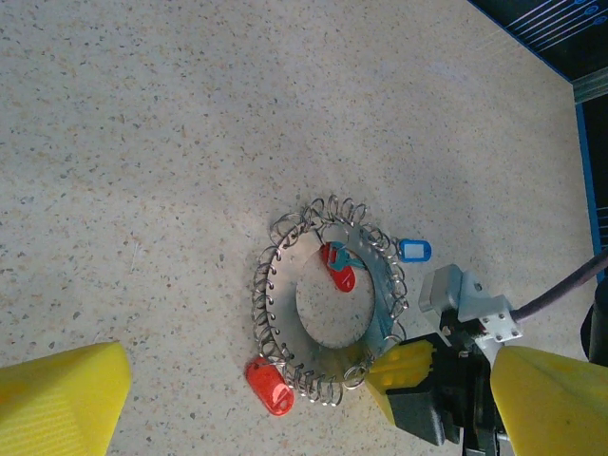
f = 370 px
1. Toward the red key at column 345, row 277, does the red plastic tag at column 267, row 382 need to move up or down in the image?
a) up
b) down
a
2. Is the red plastic tag slimmer than 4 cm?
a) No
b) Yes
b
